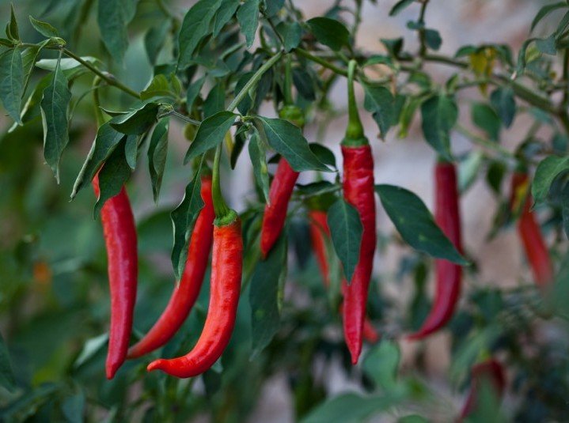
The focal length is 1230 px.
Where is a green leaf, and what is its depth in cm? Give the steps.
Pixel: (55, 119)
Edge pixels: (58, 66), (58, 182)
Span in the image = 182 - 66 = 116 px
Physical span ≈ 5.1 cm
Depth = focal length · physical span / span in the image = 1230 · 5.1 / 116 = 54.1 cm
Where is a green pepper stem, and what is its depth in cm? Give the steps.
Pixel: (353, 107)
Edge pixels: (350, 60), (354, 138)
Span in the image = √((354 - 350)² + (138 - 60)²) = 78 px
Physical span ≈ 3.9 cm
Depth = focal length · physical span / span in the image = 1230 · 3.9 / 78 = 61.5 cm
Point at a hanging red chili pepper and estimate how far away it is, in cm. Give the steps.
Pixel: (366, 209)
Edge pixels: (354, 62), (356, 361)
Span in the image = √((356 - 354)² + (361 - 62)²) = 299 px
Physical span ≈ 14.6 cm
Depth = focal length · physical span / span in the image = 1230 · 14.6 / 299 = 60.1 cm
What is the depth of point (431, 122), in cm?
65.6
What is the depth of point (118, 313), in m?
0.583
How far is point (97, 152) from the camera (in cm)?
53.6
